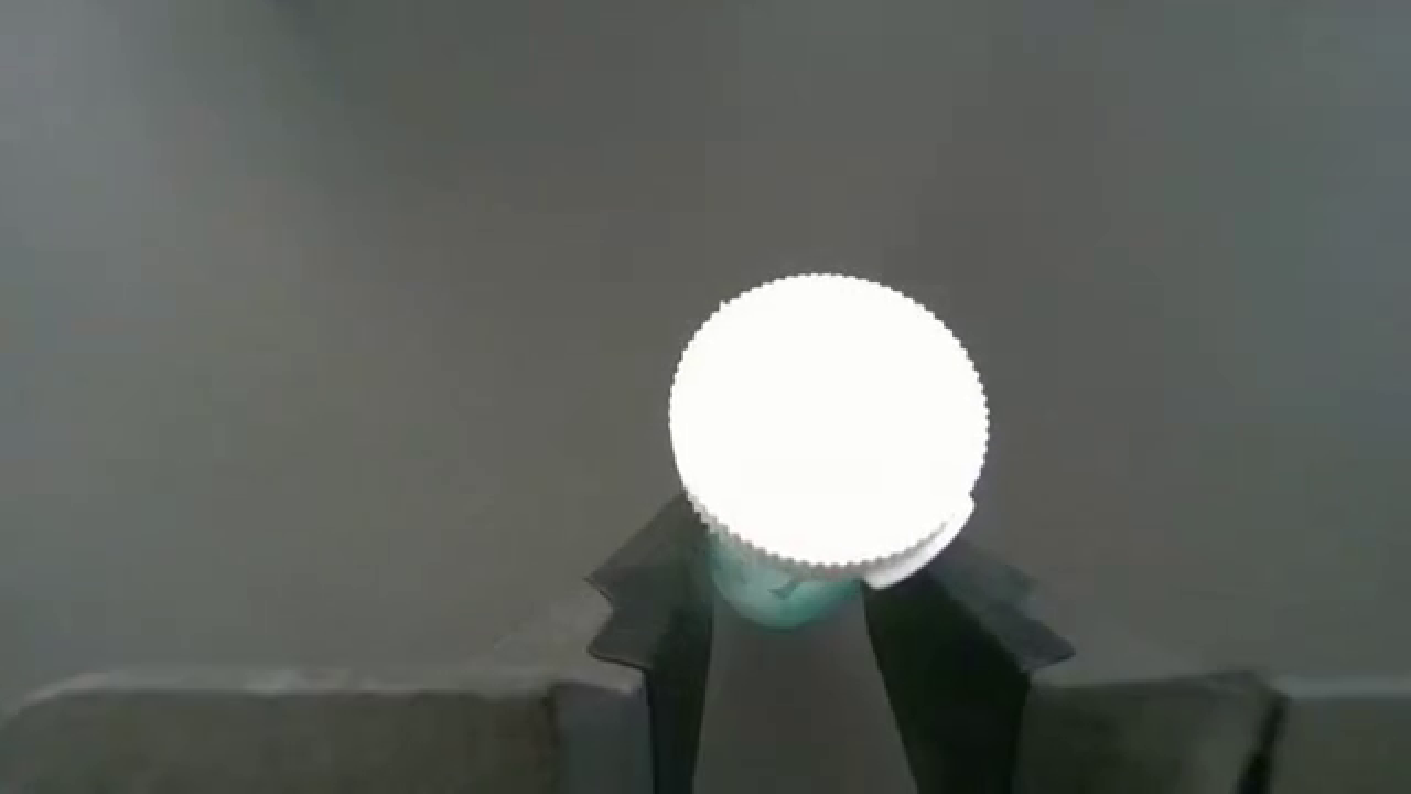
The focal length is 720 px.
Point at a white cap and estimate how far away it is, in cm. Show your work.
Location: (830, 415)
Edge pixels: (791, 568), (863, 281)
Span in the image = √((863 − 791)² + (568 − 281)²) = 296 px
True span ≈ 2.8 cm
Distance = focal length × true span ÷ span in the image = 720 × 2.8 ÷ 296 = 6.8 cm
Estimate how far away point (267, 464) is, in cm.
15.6
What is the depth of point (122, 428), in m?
0.158
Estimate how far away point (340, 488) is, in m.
0.155
